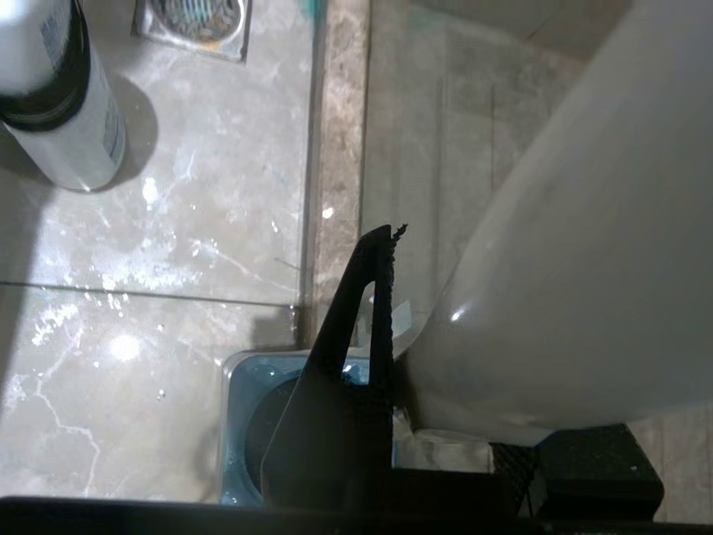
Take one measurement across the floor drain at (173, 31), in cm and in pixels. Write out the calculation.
Real size ≈ 11.3 cm
Edges: (132, 31), (247, 31)
Size in the image = 247 - 132 = 115 px
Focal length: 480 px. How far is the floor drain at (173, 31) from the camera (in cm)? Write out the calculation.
Depth = focal length · real size / size in the image = 480 · 11.3 / 115 = 47.2 cm
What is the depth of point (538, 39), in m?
0.617
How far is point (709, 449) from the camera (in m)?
0.552
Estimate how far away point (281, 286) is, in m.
0.484
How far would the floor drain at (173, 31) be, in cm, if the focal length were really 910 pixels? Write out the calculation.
Depth = focal length · real size / size in the image = 910 · 11.3 / 115 = 89.4 cm
